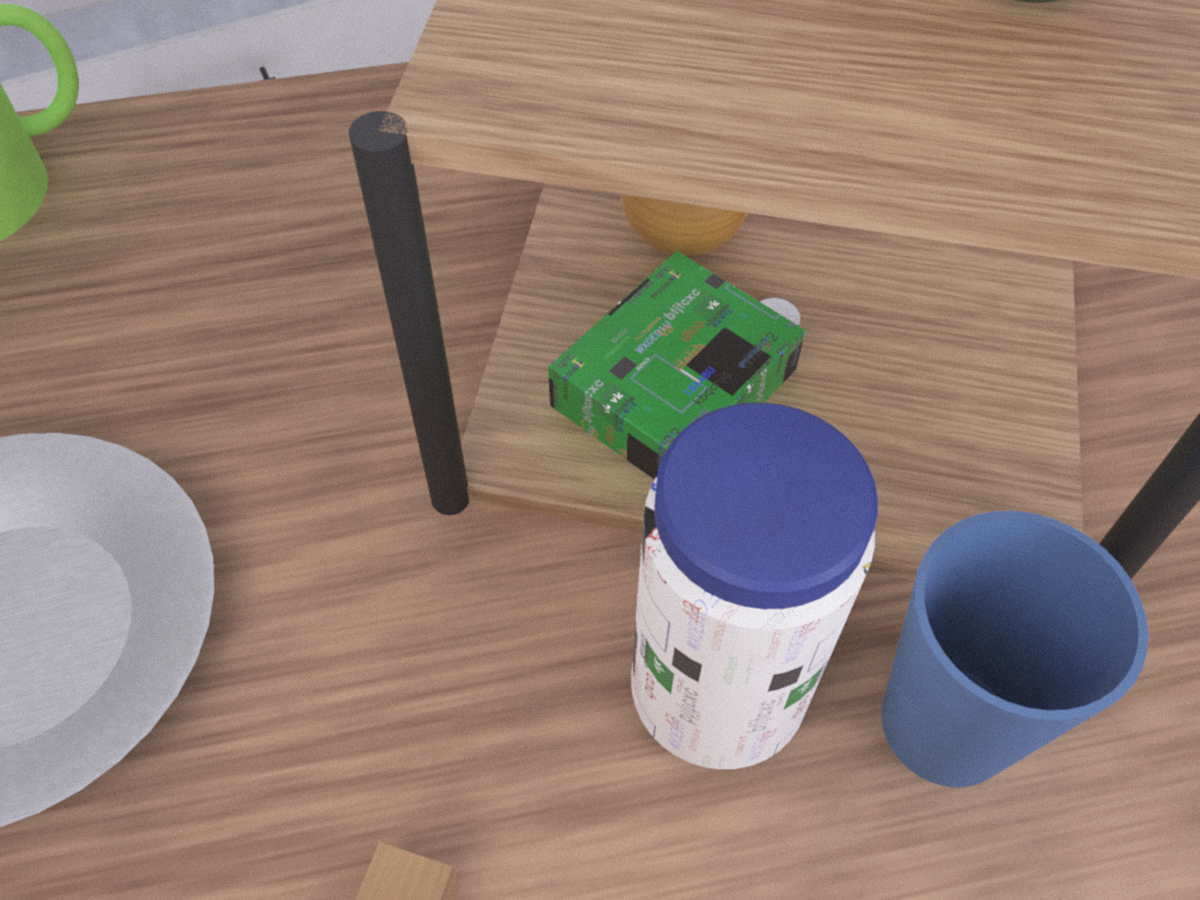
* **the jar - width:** 6.5 centimetres.
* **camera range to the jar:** 30.9 centimetres.
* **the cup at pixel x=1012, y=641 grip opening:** 7.0 centimetres.
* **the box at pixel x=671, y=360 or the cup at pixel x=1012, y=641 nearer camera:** The cup.
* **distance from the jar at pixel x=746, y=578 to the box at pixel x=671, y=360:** 19.3 centimetres.
